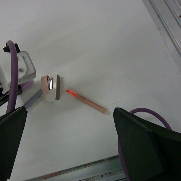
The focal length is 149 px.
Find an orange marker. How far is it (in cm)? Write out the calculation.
Position in the image: (88, 103)
Opposite edges: (66, 90), (108, 113)
Size in the image = √((108 - 66)² + (113 - 90)²) = 48 px
Real size ≈ 10.7 cm
Depth = focal length × real size / size in the image = 149 × 10.7 / 48 = 33.2 cm
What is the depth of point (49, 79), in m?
0.343
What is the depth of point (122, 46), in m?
0.339
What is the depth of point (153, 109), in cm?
30.1
